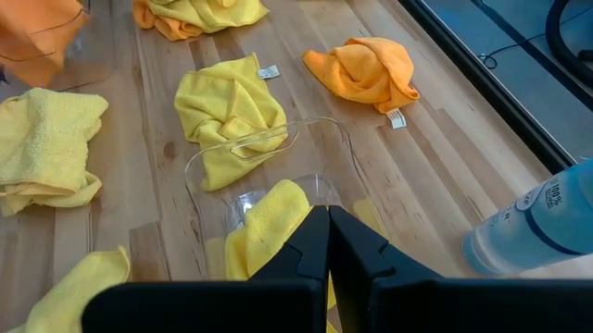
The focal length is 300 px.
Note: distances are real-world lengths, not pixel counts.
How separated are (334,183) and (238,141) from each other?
0.458 ft

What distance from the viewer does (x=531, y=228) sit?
238mm

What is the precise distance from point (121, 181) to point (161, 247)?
0.117m

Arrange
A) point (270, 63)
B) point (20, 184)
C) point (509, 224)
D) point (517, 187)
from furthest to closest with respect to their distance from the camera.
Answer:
point (270, 63) > point (517, 187) > point (20, 184) > point (509, 224)

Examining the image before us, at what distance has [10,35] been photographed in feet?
1.411

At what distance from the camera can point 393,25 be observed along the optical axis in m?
0.551

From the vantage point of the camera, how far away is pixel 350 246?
7.3 centimetres

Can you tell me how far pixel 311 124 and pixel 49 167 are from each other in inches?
13.16

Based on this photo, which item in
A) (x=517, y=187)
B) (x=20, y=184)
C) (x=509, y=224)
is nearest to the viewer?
(x=509, y=224)

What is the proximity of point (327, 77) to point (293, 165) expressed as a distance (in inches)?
5.79

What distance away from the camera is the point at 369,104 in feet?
1.518

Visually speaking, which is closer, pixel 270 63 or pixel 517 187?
pixel 517 187

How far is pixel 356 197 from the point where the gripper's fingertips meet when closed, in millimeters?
288

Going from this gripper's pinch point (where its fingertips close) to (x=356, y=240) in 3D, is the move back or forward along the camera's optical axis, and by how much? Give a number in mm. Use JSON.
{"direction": "back", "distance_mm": 33}

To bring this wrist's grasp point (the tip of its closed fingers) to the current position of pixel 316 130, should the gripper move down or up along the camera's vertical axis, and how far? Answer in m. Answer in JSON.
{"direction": "up", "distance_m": 0.071}

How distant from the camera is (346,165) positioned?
1.355 ft

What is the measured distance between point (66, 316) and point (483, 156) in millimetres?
518

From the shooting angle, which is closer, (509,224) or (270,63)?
(509,224)

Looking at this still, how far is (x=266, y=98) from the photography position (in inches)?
16.97

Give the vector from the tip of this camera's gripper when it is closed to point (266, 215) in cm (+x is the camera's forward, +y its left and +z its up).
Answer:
(20.9, 4.8, -3.3)

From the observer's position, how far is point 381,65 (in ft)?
1.374

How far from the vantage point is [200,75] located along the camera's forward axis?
0.464 metres

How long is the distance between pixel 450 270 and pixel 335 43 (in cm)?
40.2

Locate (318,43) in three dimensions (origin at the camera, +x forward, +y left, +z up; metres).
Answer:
(0.532, -0.030, 0.219)

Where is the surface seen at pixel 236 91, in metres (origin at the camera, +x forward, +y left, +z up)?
(0.429, 0.093, 0.108)

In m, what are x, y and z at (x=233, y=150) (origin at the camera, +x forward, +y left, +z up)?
(0.394, 0.090, 0.022)

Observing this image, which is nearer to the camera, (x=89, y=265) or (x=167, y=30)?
(x=89, y=265)
